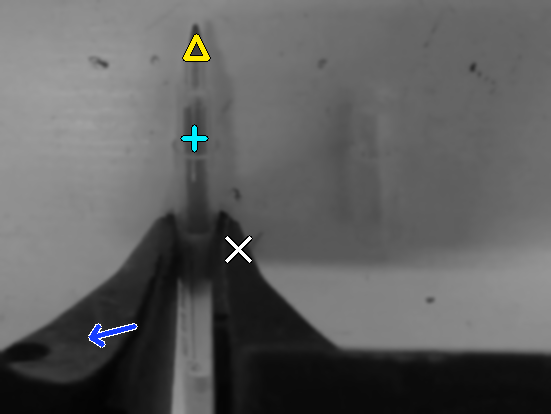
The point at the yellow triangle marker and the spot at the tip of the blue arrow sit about 2.5 inches from each other.
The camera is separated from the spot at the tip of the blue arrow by 3.2 inches.
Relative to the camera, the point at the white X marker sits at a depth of 4.9 inches.
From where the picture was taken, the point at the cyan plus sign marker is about 5.2 inches away.
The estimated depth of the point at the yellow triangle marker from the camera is 4.8 inches.
